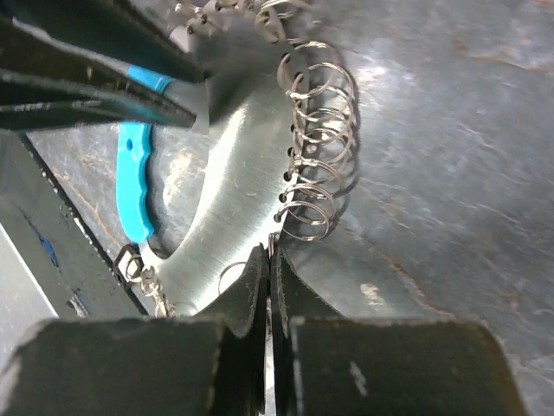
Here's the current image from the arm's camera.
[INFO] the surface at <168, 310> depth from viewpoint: 210 mm
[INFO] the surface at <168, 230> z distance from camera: 202 mm
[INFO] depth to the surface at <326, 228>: 144 mm
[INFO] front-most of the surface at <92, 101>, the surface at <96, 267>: The surface at <92, 101>
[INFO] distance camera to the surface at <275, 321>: 73 mm
